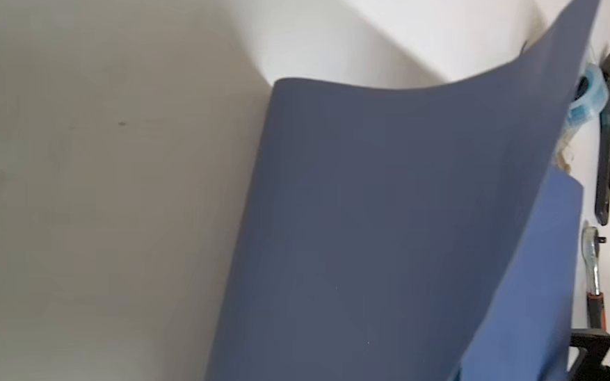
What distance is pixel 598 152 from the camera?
534mm

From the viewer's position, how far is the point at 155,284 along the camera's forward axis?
0.174 meters

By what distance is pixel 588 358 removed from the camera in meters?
0.293

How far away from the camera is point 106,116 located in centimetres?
16.9

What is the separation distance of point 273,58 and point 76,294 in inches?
4.57

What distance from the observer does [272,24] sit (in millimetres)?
215

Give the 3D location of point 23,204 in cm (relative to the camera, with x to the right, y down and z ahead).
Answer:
(-8.0, 0.5, 15.2)

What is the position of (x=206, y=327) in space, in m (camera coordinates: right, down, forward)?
(-0.037, 0.051, 0.185)

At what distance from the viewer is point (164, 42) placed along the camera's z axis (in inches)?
7.23

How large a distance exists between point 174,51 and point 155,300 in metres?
0.084

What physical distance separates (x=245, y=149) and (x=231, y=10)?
50 millimetres

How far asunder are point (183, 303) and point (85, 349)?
3.4 cm

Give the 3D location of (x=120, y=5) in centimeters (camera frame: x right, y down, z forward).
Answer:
(-5.8, -5.5, 17.5)

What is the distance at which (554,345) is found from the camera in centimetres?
23.5

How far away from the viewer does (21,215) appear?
0.152m

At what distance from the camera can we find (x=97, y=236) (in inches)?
6.44
